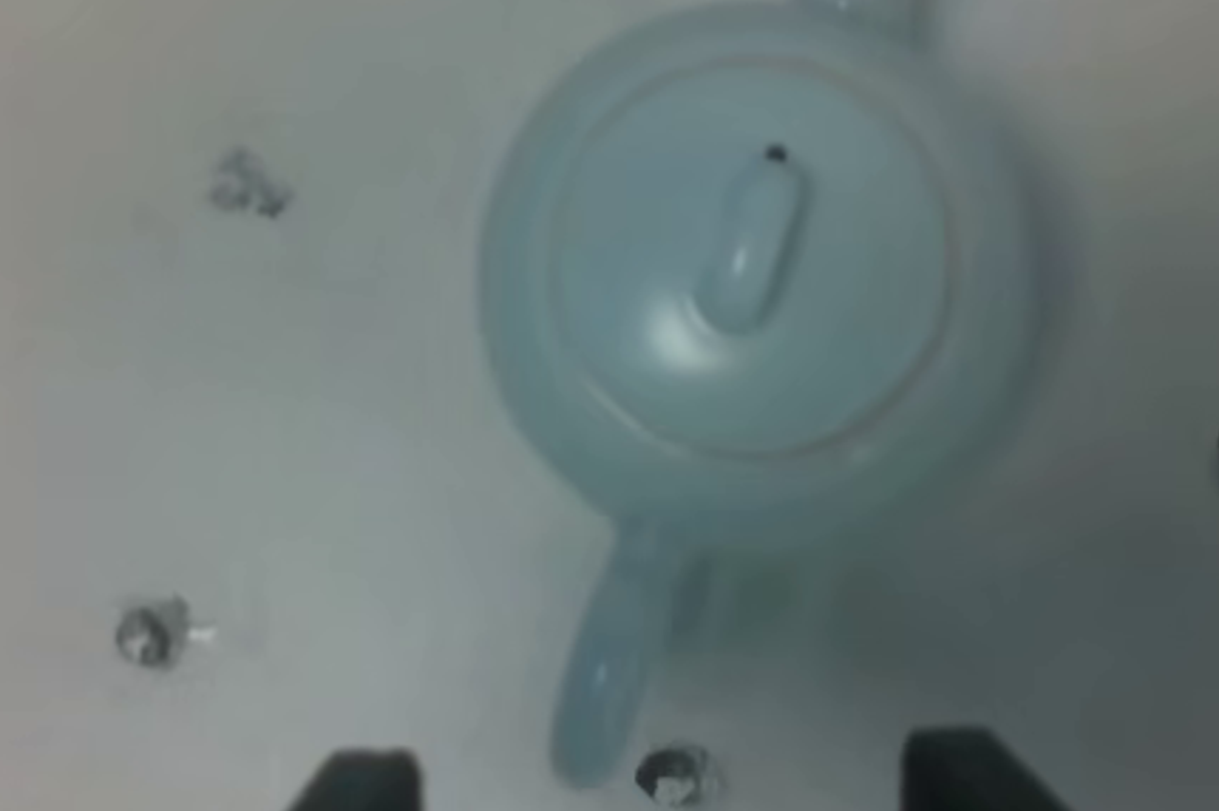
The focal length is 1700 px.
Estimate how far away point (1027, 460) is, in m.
0.26
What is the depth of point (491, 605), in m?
0.27
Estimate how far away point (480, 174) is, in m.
0.27
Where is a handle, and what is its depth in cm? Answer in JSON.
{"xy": [627, 619], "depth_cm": 26.6}
